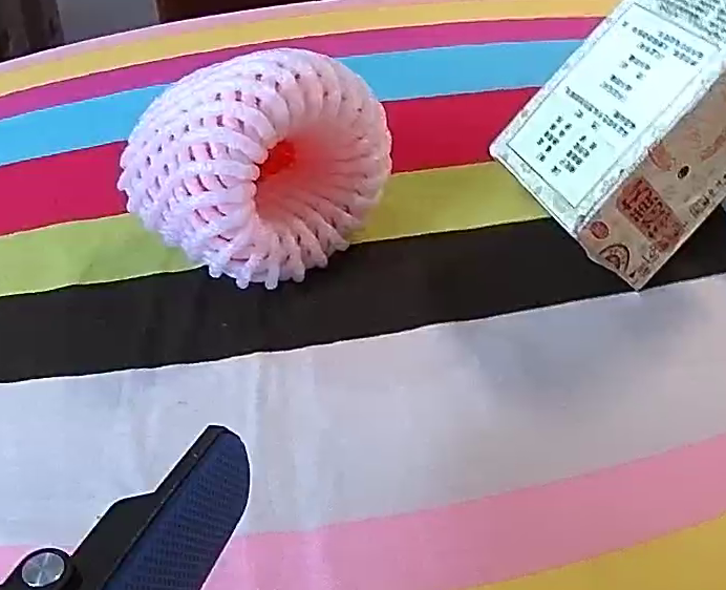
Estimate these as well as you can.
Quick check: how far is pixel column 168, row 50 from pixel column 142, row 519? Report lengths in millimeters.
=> Around 382mm, point to point.
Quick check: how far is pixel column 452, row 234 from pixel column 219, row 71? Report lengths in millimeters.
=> Around 102mm, point to point.
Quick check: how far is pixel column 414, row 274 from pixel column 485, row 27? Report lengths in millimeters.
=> Around 237mm, point to point.
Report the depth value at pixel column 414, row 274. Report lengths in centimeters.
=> The depth is 22.1cm.
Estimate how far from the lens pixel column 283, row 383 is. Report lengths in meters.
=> Close to 0.194m.
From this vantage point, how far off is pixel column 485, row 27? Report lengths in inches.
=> Its depth is about 15.1in.
